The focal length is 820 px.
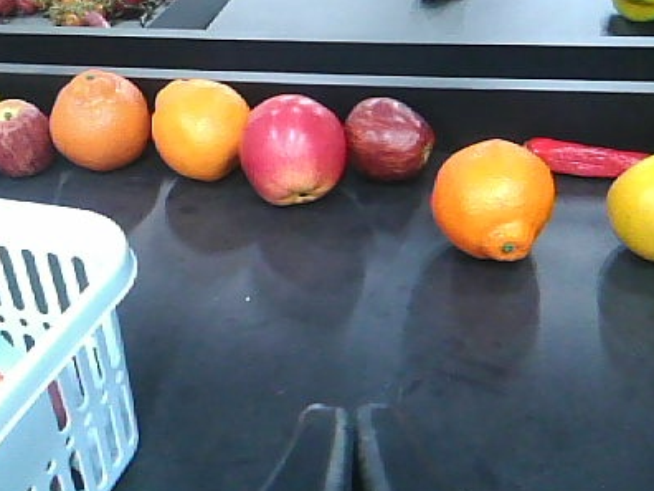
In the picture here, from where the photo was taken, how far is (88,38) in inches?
36.54

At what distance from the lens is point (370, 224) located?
699 millimetres

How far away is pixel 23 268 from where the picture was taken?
0.478 m

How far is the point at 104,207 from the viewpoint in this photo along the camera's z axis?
2.472 ft

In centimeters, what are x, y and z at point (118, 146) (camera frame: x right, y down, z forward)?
(-19.5, -9.3, 78.0)

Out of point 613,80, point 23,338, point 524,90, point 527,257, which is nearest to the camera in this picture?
point 23,338

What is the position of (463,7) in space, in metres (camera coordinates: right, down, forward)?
(0.184, -0.320, 1.106)

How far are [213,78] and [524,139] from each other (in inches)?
11.95

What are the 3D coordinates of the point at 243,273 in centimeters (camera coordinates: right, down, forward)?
(-6.6, 2.3, 65.4)

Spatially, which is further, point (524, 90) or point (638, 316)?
point (524, 90)

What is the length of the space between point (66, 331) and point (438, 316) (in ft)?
0.973

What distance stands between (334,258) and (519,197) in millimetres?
158

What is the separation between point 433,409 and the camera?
518 mm

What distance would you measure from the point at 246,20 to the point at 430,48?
36.8cm

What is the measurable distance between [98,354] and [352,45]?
0.530m

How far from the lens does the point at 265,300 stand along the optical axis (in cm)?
62.4

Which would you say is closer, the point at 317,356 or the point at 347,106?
the point at 317,356

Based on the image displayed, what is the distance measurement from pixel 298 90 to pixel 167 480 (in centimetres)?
41.8

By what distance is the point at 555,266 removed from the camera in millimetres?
630

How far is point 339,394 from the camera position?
53.4 cm

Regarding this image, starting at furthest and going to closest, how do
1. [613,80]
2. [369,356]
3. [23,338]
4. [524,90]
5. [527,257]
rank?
[613,80]
[524,90]
[527,257]
[369,356]
[23,338]

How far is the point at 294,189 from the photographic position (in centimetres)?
69.4

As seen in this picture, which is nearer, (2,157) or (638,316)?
(638,316)
